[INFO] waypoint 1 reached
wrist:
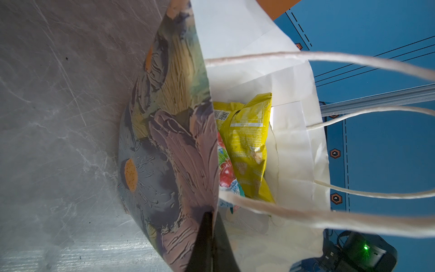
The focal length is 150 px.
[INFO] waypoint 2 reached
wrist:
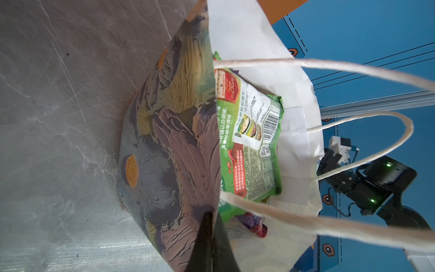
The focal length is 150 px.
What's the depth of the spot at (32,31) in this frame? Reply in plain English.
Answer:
The camera is 211 millimetres from the spot at (32,31).
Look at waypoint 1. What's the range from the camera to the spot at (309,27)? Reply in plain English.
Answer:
Estimated at 444 millimetres.
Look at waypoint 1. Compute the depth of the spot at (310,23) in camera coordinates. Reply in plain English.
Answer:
435 millimetres or so.
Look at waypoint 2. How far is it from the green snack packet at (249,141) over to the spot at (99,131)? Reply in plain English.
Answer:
244 millimetres or so.
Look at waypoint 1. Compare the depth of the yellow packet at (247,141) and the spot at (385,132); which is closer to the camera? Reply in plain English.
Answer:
The yellow packet at (247,141) is in front.
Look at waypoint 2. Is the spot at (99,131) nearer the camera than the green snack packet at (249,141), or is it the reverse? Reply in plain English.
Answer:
Going with the green snack packet at (249,141).
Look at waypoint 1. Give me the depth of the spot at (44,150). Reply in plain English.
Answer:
214 millimetres or so.
